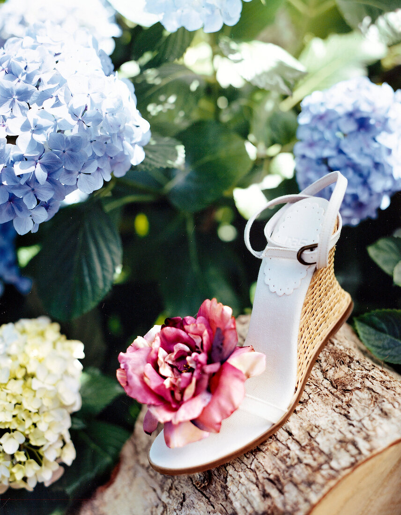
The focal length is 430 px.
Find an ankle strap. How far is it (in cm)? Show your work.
Position in the image: (325, 229)
Edge pixels: (259, 258), (347, 181)
Span in pixels = √((347 − 259)² + (258 − 181)²) = 117 px
True span ≈ 8.6 cm
Depth = focal length × true span ÷ span in pixels = 430 × 8.6 ÷ 117 = 31.6 cm
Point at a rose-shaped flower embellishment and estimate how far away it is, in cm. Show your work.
Position in the image: (189, 372)
Edge pixels: (144, 429), (234, 318)
Span in pixels = √((234 − 144)² + (429 − 318)²) = 143 px
True span ≈ 9.5 cm
Depth = focal length × true span ÷ span in pixels = 430 × 9.5 ÷ 143 = 28.6 cm
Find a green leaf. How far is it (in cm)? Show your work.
Position in the image: (77, 260)
Edge pixels: (58, 319), (96, 202)
Span in pixels = √((96 − 58)² + (319 − 202)²) = 123 px
True span ≈ 11.5 cm
Depth = focal length × true span ÷ span in pixels = 430 × 11.5 ÷ 123 = 40.2 cm
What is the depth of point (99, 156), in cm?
35.5
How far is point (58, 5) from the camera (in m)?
0.38
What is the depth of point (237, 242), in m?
0.42
